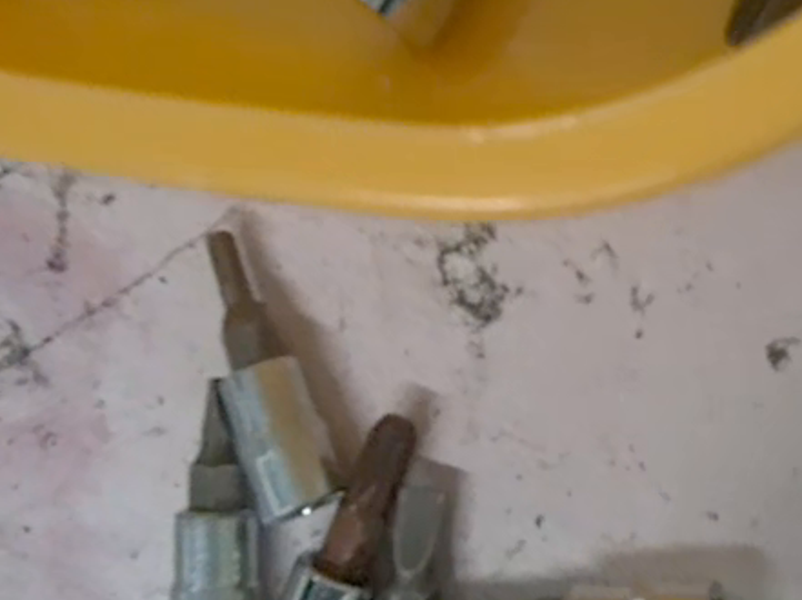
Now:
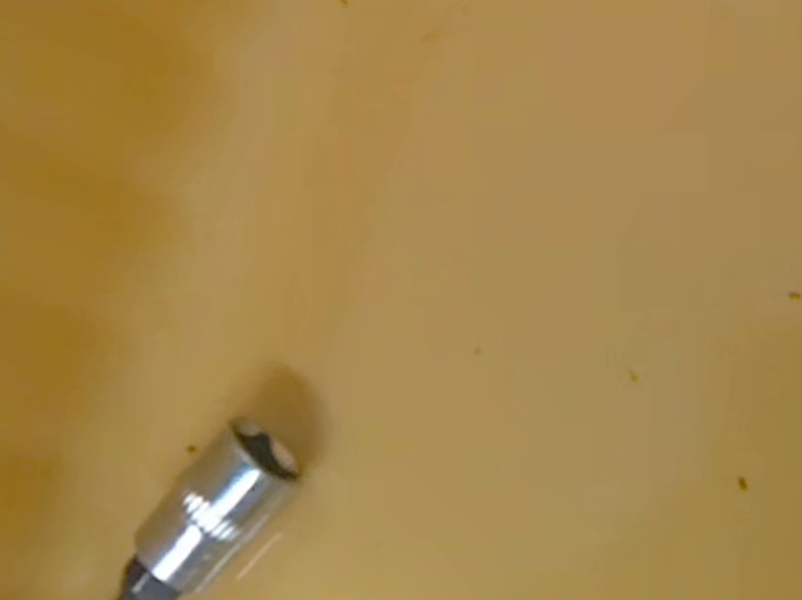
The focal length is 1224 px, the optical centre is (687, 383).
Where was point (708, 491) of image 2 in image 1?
out of view
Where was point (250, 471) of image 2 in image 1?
out of view
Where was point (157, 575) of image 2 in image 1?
out of view
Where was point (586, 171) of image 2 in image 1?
out of view
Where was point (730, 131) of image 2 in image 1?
out of view
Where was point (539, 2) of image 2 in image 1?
out of view
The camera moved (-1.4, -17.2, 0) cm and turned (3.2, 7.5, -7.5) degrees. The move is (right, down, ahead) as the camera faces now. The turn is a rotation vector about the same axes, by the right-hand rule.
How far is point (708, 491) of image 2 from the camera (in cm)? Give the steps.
In image 1: out of view, so can't triangulate
Depth by eye ≈ 14.1 cm
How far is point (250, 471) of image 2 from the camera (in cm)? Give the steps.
In image 1: out of view, so can't triangulate
Depth by eye ≈ 13.8 cm
